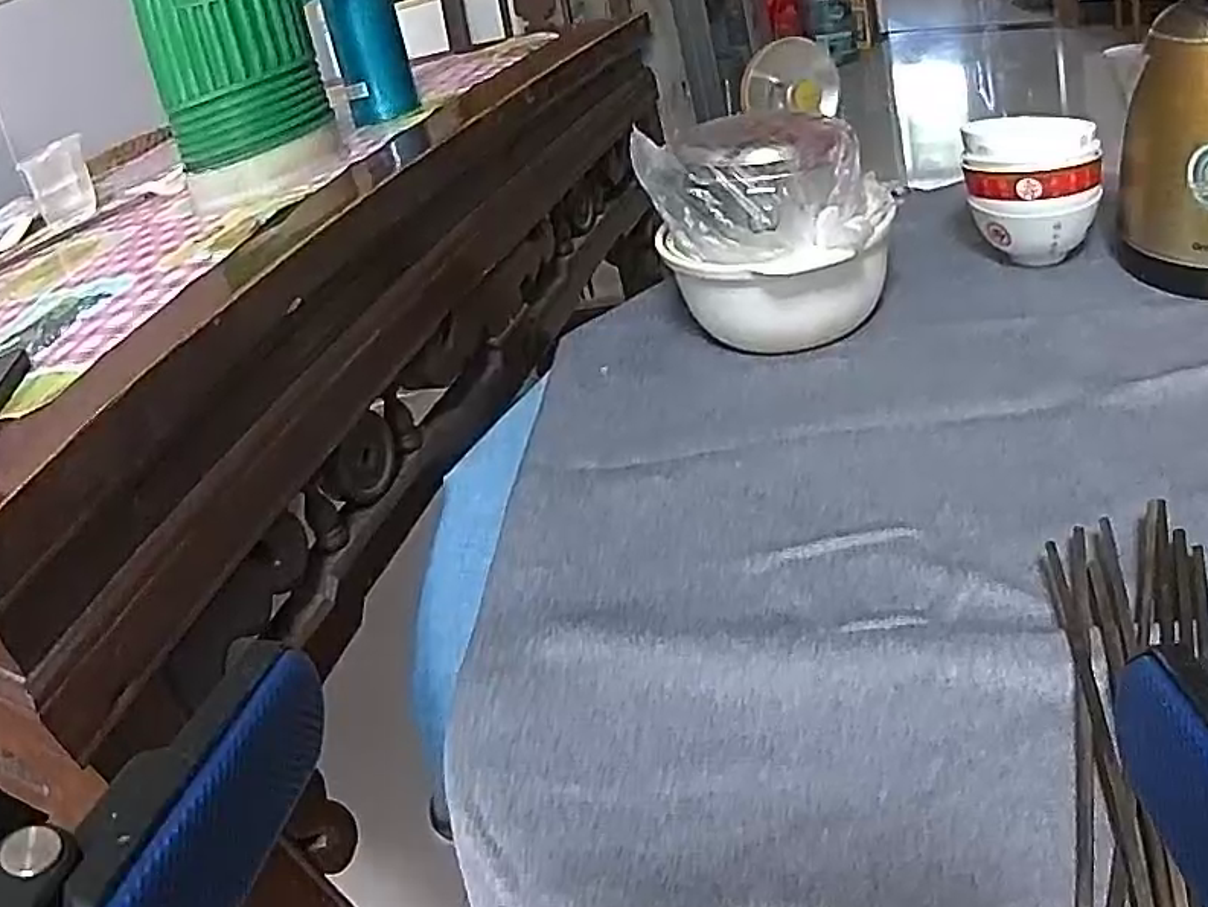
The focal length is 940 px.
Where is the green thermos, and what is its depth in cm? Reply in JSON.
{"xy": [214, 8], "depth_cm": 54.7}
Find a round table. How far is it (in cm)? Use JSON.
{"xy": [792, 709], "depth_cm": 40.4}
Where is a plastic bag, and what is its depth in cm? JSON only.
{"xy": [756, 192], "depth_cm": 62.1}
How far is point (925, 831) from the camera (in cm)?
33.6
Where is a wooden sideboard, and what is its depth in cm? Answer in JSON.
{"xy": [183, 404], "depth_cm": 40.2}
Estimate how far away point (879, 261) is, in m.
0.678
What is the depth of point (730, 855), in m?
0.343
